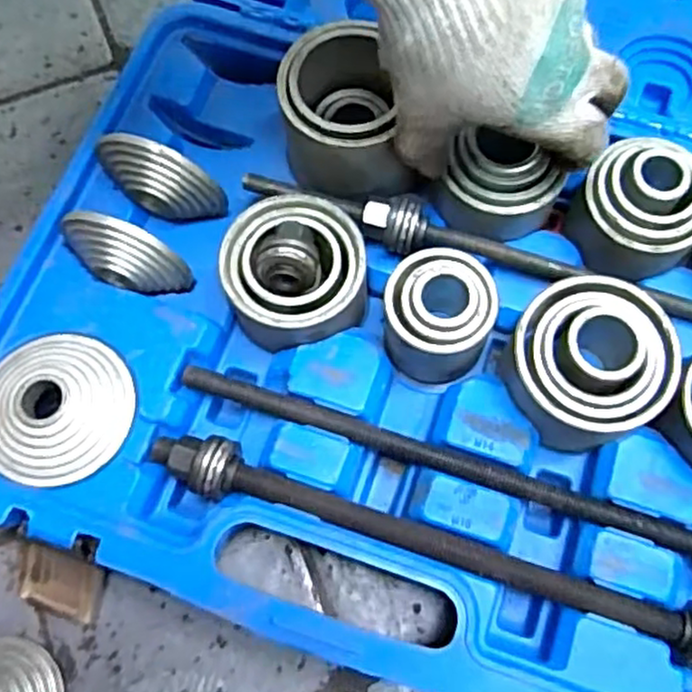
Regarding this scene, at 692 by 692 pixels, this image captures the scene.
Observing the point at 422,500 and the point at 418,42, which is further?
the point at 422,500

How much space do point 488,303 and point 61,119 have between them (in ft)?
1.138

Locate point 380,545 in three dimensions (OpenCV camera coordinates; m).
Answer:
(0.019, 0.106, 0.375)

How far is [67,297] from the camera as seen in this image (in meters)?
0.430

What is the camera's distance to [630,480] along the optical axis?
38.4 centimetres

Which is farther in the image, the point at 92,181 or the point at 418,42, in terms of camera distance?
the point at 92,181

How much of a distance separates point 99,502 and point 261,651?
0.124m

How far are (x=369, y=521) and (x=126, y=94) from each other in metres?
0.323

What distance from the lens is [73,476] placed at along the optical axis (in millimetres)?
398

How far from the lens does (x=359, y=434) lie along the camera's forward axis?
0.399 meters

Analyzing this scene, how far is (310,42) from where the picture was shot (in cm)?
41.5

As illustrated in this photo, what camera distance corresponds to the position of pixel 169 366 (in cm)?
41.2

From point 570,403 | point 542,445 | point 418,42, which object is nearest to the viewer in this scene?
point 418,42

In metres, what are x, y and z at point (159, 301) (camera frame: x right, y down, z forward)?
(-0.113, -0.027, 0.435)

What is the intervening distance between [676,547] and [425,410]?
0.156m

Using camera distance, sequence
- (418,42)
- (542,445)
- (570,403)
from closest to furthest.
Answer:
(418,42)
(570,403)
(542,445)

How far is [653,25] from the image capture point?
19.68 inches

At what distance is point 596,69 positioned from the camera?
0.350 meters

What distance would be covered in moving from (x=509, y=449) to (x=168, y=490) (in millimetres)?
195

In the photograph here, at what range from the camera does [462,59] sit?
12.40 inches

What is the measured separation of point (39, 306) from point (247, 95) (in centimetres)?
19.8

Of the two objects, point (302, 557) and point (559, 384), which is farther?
point (302, 557)

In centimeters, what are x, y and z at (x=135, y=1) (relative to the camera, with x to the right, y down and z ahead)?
(-16.3, -26.8, 56.2)
